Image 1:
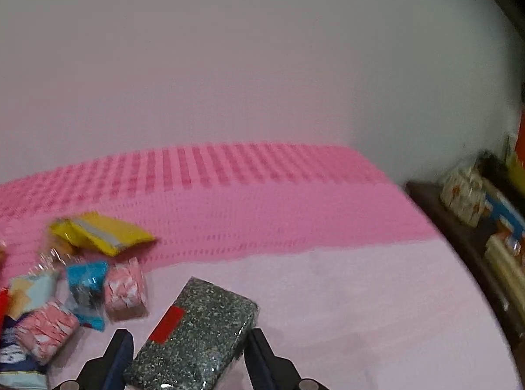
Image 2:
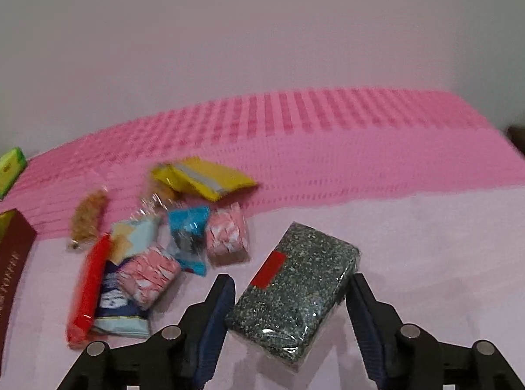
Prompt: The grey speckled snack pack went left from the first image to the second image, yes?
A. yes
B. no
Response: B

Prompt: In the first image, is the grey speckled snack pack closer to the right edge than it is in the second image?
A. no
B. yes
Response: A

